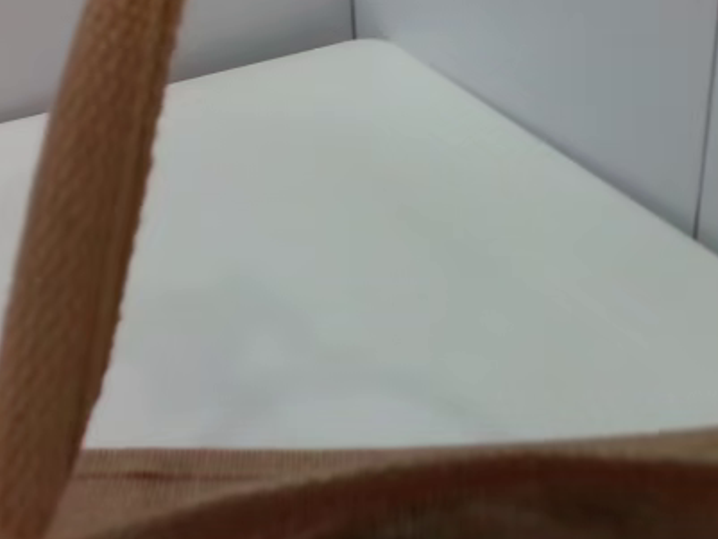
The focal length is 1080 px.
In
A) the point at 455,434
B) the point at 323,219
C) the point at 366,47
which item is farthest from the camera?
the point at 366,47

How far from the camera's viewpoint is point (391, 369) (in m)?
0.460

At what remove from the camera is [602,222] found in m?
0.548

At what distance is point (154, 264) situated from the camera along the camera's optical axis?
0.552 meters

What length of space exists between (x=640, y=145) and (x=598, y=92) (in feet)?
0.130

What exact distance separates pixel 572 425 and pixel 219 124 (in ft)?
1.184

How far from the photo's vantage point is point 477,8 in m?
0.674

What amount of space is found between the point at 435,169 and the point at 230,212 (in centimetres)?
11.9

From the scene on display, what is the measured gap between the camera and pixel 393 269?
1.736 ft

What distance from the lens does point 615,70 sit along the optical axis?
0.562 m

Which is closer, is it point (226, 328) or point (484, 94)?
point (226, 328)

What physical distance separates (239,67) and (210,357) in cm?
38.6

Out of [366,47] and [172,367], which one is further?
[366,47]

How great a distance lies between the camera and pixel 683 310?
18.91 inches

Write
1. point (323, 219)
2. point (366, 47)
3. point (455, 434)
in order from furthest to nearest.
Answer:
point (366, 47) > point (323, 219) > point (455, 434)

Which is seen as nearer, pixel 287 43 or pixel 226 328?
pixel 226 328

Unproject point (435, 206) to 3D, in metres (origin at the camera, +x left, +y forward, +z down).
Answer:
(-0.041, 0.578, -0.033)

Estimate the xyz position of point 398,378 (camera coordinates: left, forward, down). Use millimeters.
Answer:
(-16, 455, 46)

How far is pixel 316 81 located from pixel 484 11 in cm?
13.5

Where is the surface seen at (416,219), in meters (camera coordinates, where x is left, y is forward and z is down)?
(-0.030, 0.569, -0.026)

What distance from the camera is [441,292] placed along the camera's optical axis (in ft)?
1.663

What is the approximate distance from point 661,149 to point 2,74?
0.431 metres

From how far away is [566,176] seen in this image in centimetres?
59.4
